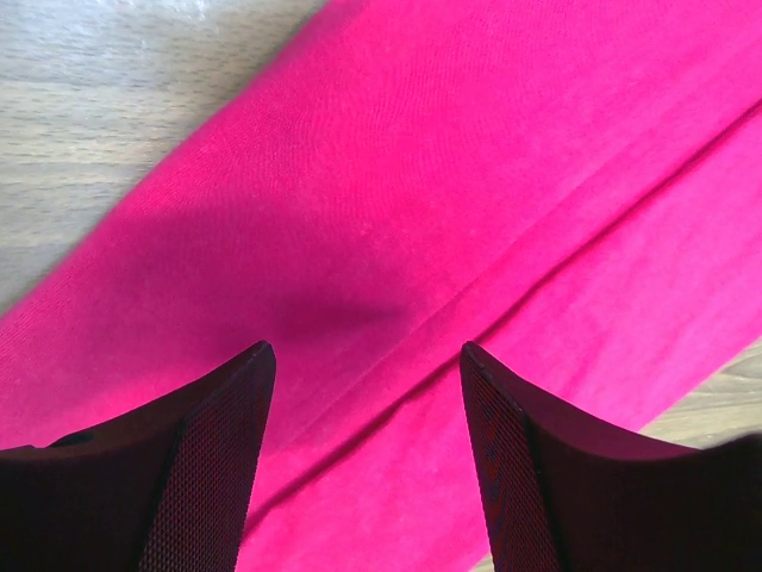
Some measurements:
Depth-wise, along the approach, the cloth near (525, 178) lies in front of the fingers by 5 centimeters.
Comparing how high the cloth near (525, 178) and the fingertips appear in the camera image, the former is higher.
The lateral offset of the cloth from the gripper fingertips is 5 centimeters to the right.
